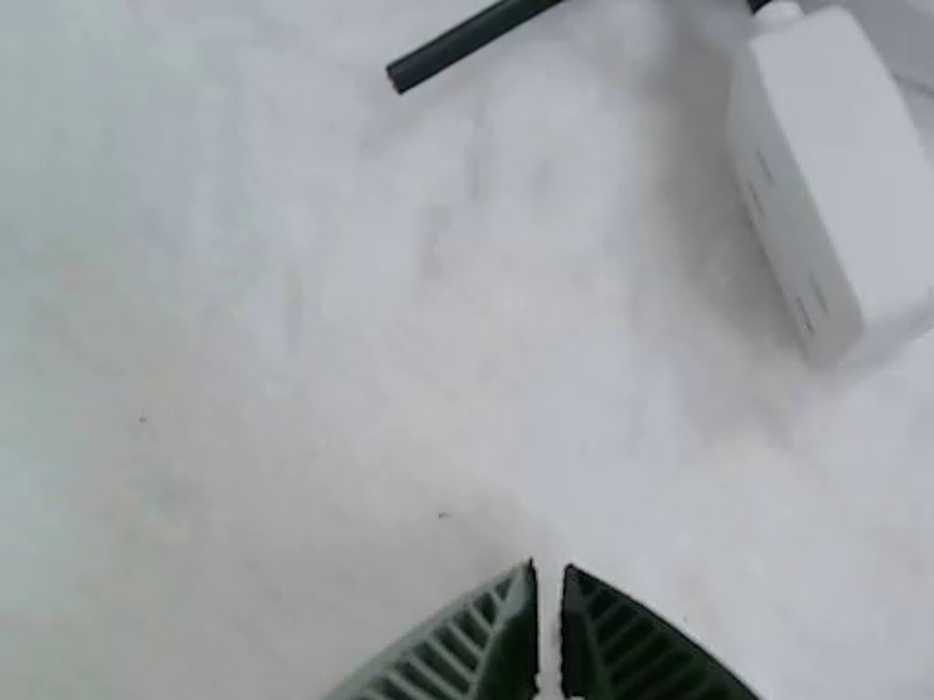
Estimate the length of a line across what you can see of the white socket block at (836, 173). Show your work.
Real size ≈ 3.2 cm
Opposite edges: (750, 213), (917, 137)
Apparent size = √((917 − 750)² + (213 − 137)²) = 183 px
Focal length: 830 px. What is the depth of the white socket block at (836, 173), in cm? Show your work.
Distance from the camera = focal length × real size ÷ apparent size = 830 × 3.2 ÷ 183 = 14.5 cm
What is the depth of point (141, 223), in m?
0.164
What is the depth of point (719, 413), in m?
0.158
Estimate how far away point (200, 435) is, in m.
0.161
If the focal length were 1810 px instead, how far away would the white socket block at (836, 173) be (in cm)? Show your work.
Distance from the camera = focal length × real size ÷ apparent size = 1810 × 3.2 ÷ 183 = 31.7 cm
